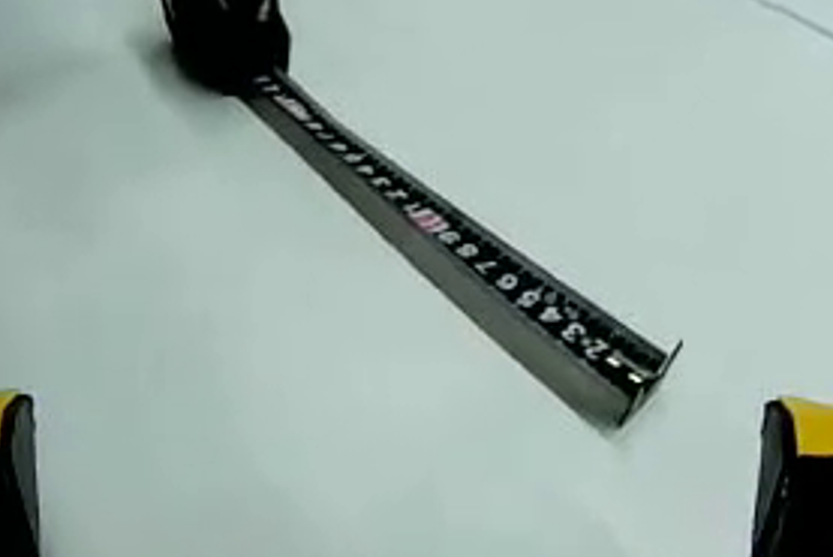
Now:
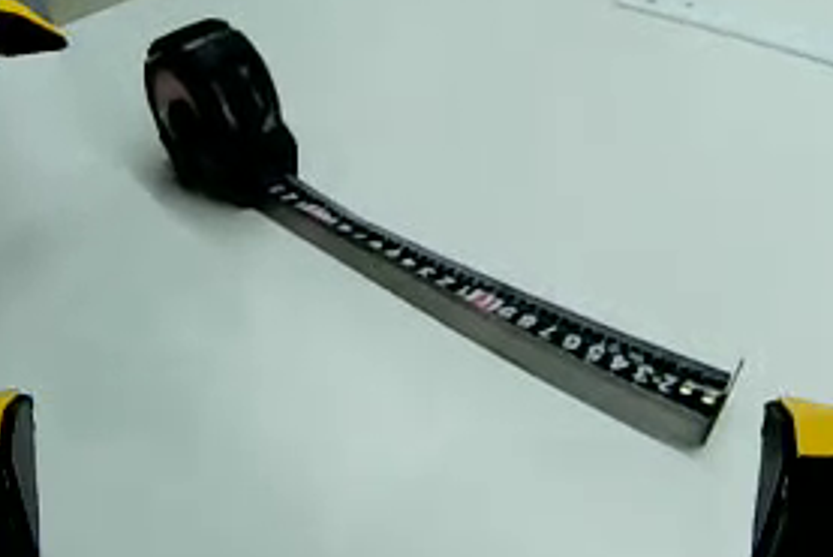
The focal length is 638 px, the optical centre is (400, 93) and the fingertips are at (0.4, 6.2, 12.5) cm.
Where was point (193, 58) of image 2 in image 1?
out of view
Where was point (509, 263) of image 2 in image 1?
[473, 192]
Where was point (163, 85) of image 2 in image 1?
out of view
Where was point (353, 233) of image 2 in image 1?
[322, 132]
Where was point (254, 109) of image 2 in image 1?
out of view
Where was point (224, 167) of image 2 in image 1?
[212, 49]
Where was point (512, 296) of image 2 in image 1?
[459, 222]
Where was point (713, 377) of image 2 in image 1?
[646, 353]
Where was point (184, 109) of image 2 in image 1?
out of view
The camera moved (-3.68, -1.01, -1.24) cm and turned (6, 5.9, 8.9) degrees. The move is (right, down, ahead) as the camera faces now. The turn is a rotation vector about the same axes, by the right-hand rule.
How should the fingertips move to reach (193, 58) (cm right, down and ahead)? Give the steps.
In image 1: out of view, so can't triangulate
Depth by eye ≈ 30.7 cm
Right of the camera ≈ -10.3 cm
Down from the camera ≈ -1.7 cm
From the fingertips = (right, down, depth) − fingertips = (-10.3, -1.7, 30.7) − (0.4, 6.2, 12.5) = (-10.7, -7.9, 18.2) cm
If I closed now, would that point be between the fingertips? no
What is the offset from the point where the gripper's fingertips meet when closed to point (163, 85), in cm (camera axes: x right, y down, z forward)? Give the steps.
In image 1: out of view, so can't triangulate
Depth by eye ≈ 32.7 cm
Right of the camera ≈ -12.7 cm
Down from the camera ≈ -0.4 cm
From the fingertips = (right, down, depth) − fingertips = (-12.7, -0.4, 32.7) − (0.4, 6.2, 12.5) = (-13.1, -6.6, 20.2) cm
If I closed now, would that point be between the fingertips? no
